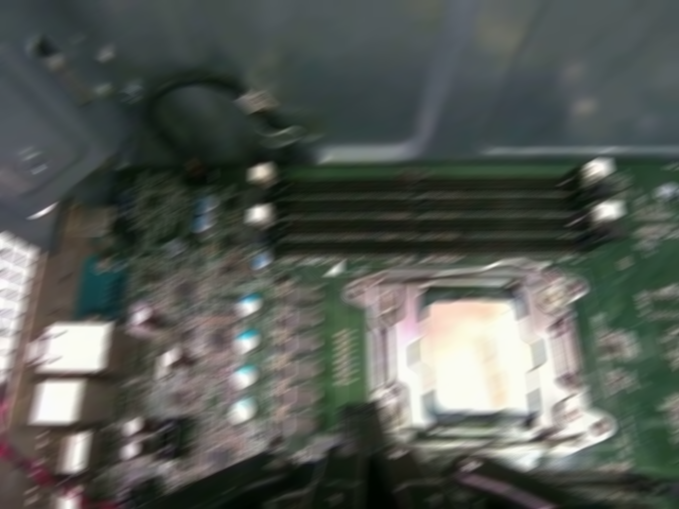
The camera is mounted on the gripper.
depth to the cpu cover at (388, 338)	171 millimeters.
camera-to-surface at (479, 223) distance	189 millimeters.
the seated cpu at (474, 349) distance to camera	166 millimeters.
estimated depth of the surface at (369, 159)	204 millimeters.
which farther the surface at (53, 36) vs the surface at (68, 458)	The surface at (68, 458).
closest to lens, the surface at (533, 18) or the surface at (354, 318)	The surface at (533, 18).
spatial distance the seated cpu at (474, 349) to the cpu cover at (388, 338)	34 millimeters.
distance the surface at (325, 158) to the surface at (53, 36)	113 millimeters.
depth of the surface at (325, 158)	203 millimeters.
